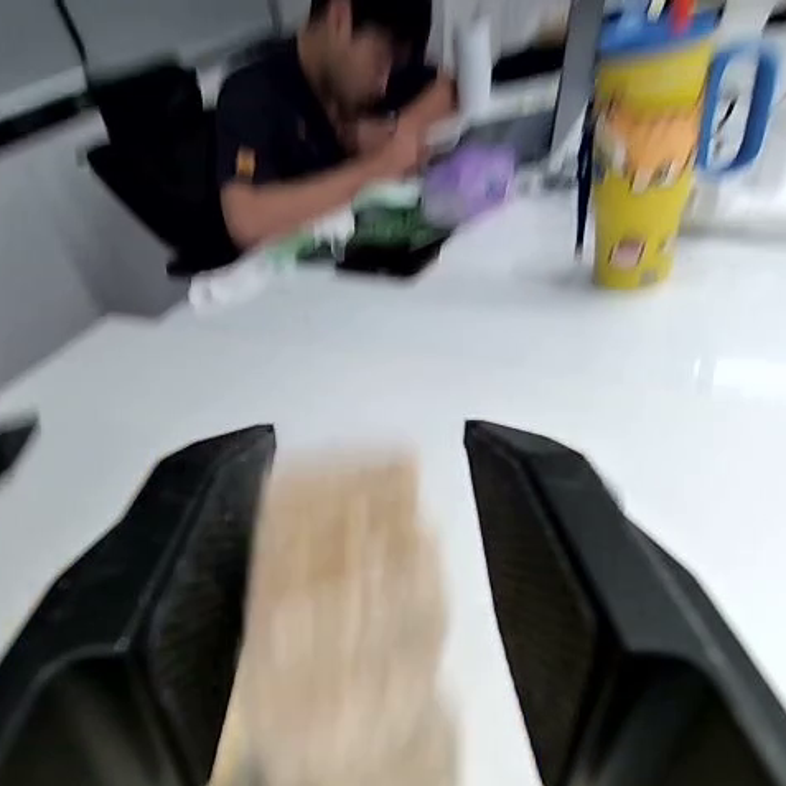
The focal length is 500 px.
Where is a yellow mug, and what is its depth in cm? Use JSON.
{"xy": [658, 86], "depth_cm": 37.9}
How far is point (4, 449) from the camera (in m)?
0.249
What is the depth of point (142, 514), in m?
0.063
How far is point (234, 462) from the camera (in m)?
0.075
